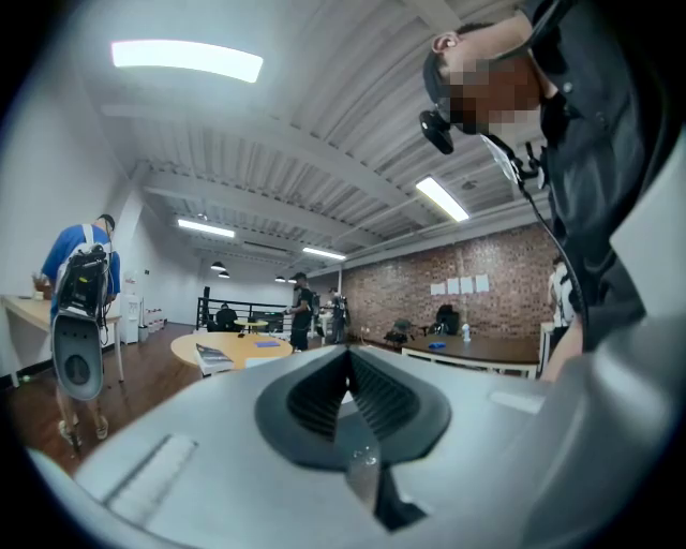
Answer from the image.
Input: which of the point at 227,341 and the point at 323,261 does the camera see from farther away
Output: The point at 323,261
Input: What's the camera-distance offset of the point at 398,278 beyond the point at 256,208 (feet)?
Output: Approx. 4.2 feet
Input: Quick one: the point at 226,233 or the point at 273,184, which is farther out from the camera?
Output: The point at 226,233
